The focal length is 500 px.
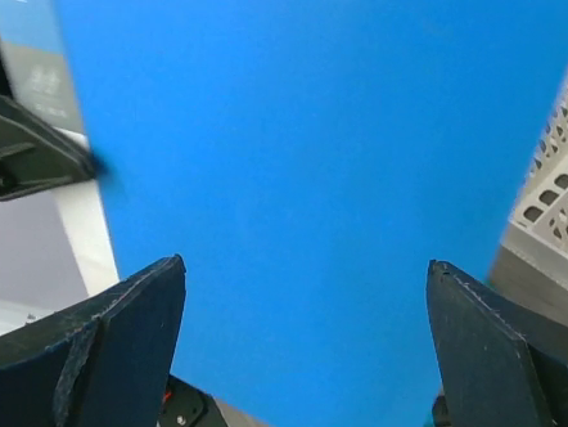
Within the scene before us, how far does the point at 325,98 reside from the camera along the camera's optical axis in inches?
7.44

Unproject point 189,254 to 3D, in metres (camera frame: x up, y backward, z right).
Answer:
(-0.022, -0.274, -0.050)

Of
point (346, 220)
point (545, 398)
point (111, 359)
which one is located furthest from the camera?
point (346, 220)

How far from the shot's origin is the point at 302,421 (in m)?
0.31

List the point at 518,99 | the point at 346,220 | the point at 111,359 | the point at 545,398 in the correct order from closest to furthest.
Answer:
1. the point at 545,398
2. the point at 111,359
3. the point at 518,99
4. the point at 346,220

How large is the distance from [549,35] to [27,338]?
0.16 m

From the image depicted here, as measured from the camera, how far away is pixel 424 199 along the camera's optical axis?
19.4 cm

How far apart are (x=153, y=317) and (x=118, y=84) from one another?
0.14 meters

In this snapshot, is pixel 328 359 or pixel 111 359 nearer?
pixel 111 359

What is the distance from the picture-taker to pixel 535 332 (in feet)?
0.28

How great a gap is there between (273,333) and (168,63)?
0.15 m

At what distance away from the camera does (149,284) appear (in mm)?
120

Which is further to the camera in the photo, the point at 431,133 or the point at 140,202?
the point at 140,202

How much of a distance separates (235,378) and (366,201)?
0.17 m

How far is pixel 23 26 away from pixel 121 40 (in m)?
0.06

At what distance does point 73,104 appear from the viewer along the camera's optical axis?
249 mm

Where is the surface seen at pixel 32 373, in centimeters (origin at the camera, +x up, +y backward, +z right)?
(-2.2, -7.1, -3.5)

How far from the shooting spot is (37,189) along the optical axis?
0.28 m

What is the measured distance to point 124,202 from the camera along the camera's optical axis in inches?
10.74

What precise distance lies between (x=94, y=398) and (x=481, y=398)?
0.241ft

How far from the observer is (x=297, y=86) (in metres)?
0.19

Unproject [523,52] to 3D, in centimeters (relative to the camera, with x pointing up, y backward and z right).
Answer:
(5.0, -15.1, 7.4)

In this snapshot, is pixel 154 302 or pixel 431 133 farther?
pixel 431 133
